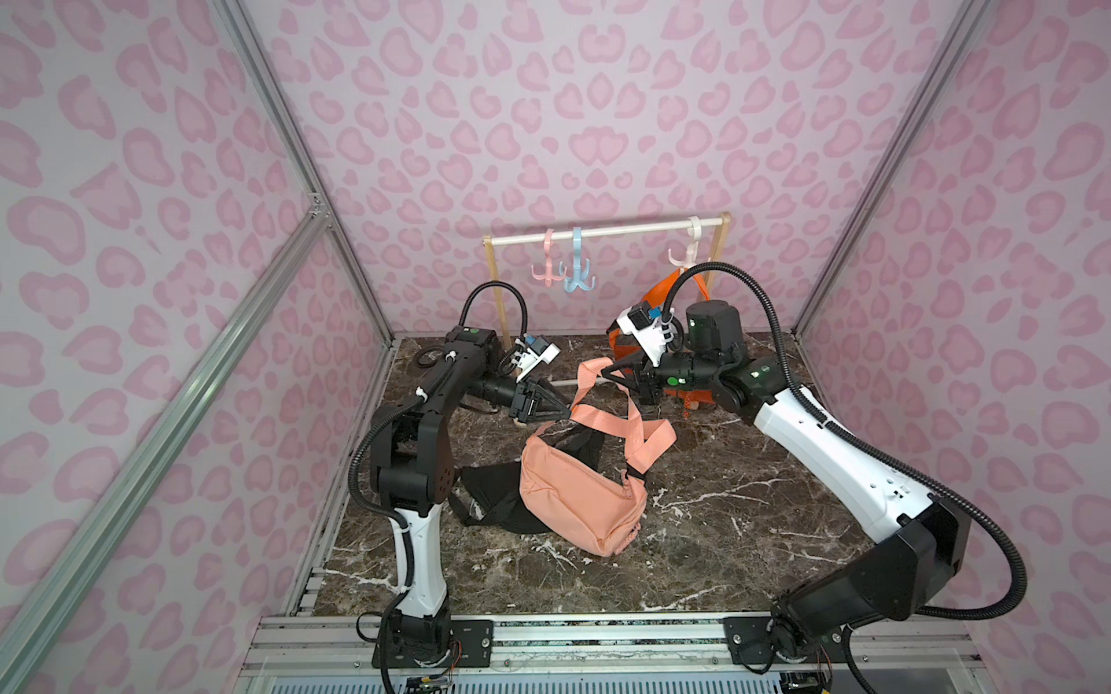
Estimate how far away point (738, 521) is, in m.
0.886
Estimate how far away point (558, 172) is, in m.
0.929
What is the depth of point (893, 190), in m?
0.912
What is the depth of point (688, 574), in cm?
82.5
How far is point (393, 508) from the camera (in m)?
0.573
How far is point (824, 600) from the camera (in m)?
0.572
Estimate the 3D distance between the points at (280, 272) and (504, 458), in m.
0.572
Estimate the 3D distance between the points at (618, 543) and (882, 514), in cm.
48.8
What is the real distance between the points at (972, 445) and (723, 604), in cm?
51.7
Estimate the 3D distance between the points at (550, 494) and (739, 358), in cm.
46.0
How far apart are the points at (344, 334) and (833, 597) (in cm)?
110.5
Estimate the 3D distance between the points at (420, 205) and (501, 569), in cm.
79.9
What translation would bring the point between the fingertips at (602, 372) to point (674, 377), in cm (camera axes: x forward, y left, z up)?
-8.5, -10.0, -0.6
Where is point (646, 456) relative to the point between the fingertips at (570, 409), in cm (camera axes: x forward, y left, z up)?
0.2, -13.6, -8.5
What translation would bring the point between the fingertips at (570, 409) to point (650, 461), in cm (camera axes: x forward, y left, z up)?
0.0, -14.3, -9.4
